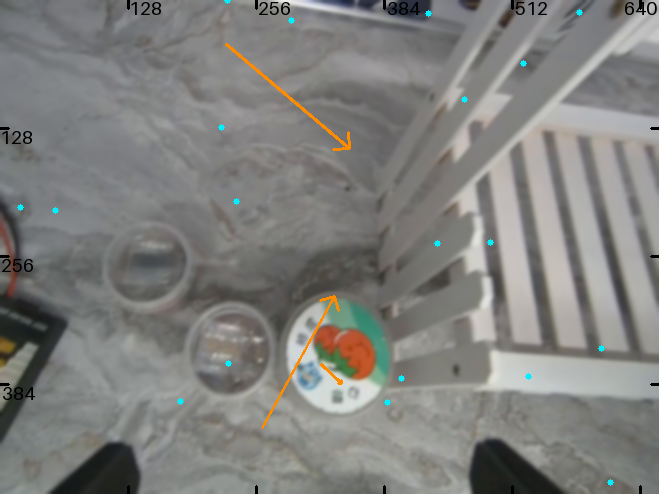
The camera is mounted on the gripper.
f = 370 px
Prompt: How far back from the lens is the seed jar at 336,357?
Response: Around 10.3 inches

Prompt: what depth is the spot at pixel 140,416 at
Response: Around 11.7 inches

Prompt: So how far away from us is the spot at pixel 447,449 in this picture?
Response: Around 13.3 inches

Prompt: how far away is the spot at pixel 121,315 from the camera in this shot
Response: Around 12.7 inches

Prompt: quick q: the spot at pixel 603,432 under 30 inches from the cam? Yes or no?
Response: Yes

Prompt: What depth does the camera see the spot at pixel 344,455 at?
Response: Around 12.6 inches

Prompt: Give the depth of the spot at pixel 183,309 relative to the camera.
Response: Around 13.2 inches

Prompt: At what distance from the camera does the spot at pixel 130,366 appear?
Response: Around 12.2 inches

